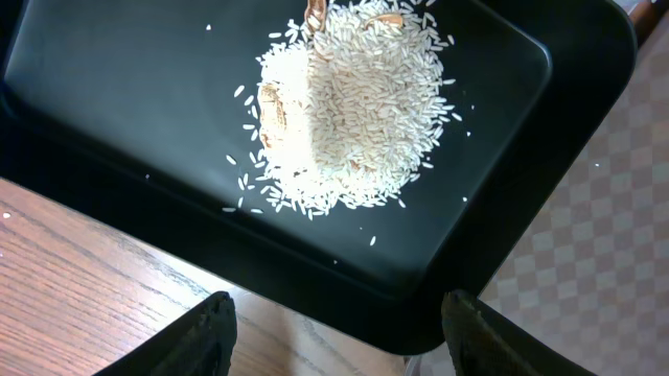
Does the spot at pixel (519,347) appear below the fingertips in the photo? yes
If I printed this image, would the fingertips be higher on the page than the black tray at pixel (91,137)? no
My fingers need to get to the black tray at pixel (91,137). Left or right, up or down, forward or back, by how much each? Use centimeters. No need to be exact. 13 to the left, 2 up, 10 forward
